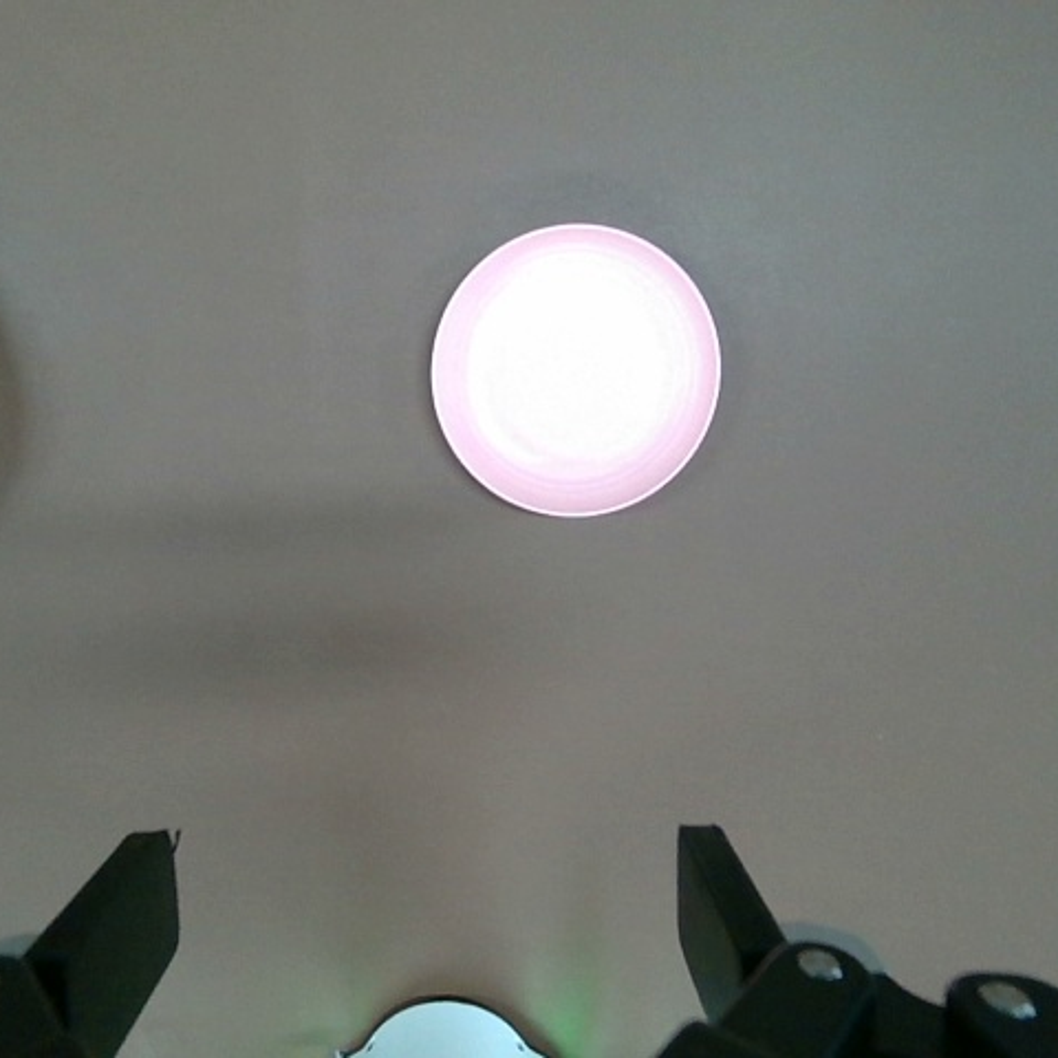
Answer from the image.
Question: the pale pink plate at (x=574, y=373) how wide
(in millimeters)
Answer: 197

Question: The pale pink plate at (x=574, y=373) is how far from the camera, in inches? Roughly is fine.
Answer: 24

